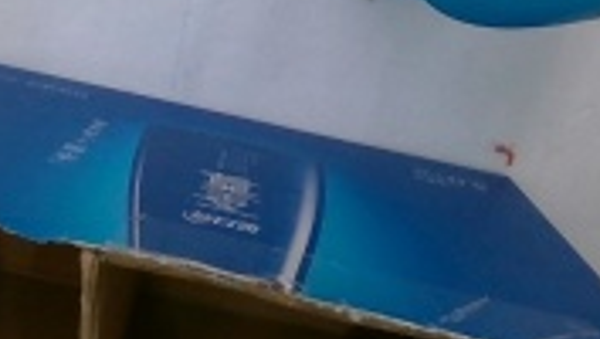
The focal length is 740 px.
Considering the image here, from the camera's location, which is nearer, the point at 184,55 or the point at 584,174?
the point at 184,55

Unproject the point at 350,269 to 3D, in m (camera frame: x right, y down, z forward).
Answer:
(0.013, 0.026, 0.194)

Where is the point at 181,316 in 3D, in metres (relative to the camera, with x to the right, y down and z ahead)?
(-0.054, 0.066, 0.333)

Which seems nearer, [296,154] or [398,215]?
[398,215]

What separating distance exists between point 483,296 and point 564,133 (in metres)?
0.160

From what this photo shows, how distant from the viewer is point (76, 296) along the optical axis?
0.336m

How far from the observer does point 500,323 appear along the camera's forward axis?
187 mm

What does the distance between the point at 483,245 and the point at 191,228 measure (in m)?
0.098

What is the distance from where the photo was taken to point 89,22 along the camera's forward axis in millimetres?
310

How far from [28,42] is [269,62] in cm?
10.5

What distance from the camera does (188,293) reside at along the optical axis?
34.8 cm

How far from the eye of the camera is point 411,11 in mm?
315

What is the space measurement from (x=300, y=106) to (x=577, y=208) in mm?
136

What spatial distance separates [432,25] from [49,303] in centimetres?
20.8

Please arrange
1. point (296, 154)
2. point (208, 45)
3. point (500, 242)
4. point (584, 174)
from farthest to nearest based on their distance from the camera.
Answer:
1. point (584, 174)
2. point (208, 45)
3. point (296, 154)
4. point (500, 242)

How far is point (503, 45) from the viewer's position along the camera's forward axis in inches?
12.66

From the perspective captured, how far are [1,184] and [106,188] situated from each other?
1.12 inches

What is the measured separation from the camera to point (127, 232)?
0.179m

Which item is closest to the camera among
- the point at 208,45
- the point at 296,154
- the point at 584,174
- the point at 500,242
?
the point at 500,242

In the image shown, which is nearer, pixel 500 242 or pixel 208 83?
pixel 500 242

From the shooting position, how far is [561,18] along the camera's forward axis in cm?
16.2

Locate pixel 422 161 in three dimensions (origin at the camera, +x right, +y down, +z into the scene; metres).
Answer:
(0.053, -0.004, 0.328)

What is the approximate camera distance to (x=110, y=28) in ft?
1.022
